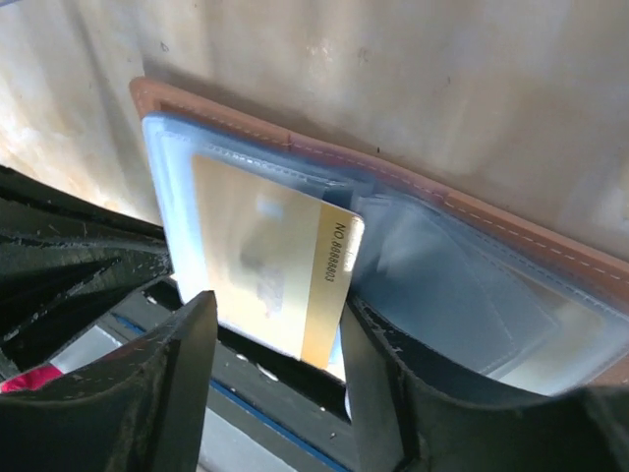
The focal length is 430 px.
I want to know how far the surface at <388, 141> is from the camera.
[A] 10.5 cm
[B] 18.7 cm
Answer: A
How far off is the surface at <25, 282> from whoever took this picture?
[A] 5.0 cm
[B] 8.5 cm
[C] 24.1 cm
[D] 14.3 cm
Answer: D
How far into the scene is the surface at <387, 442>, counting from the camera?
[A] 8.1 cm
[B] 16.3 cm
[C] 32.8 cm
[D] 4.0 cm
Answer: A
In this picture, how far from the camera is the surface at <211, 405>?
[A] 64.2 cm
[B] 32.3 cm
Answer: B
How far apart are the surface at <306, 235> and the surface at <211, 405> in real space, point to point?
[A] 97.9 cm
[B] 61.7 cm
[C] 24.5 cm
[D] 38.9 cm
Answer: C
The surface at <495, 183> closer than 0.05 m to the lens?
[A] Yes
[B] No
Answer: B
